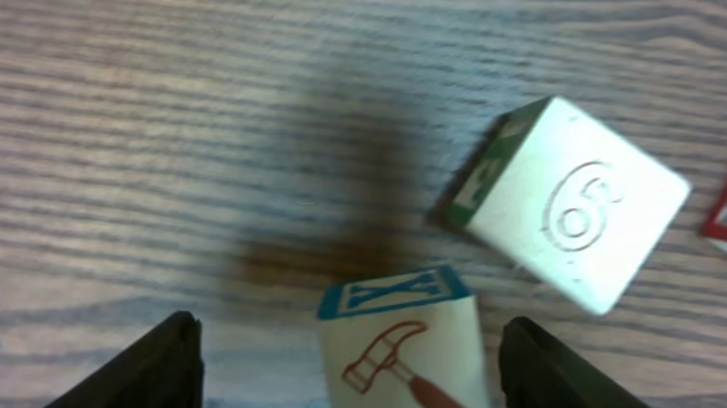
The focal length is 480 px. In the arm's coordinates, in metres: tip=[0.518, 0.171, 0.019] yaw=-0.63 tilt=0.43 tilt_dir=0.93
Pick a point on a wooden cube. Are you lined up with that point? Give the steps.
Wooden cube: at (567, 201)
Spot straight below the gripper: (362, 340)
Gap right in the image ≈ 0.037 m
Gap up in the image ≈ 0.028 m
Image right, in the arm's axes = (cos(yaw), sin(yaw)) = (cos(-0.63), sin(-0.63)) = (0.808, -0.589)
Image up, in the arm's axes = (-sin(yaw), cos(yaw)) = (0.589, 0.808)
Move = gap right · image right + gap up · image up = 0.037 · (0.808, -0.589) + 0.028 · (0.589, 0.808) = (0.046, 0.001) m
New position = tip + move = (0.518, 0.171) + (0.046, 0.001) = (0.564, 0.172) m
Length of the move = √(0.046² + 0.001²) = 0.046 m
Lined up (within 0.02 m)? 0.046 ≥ 0.02, so no
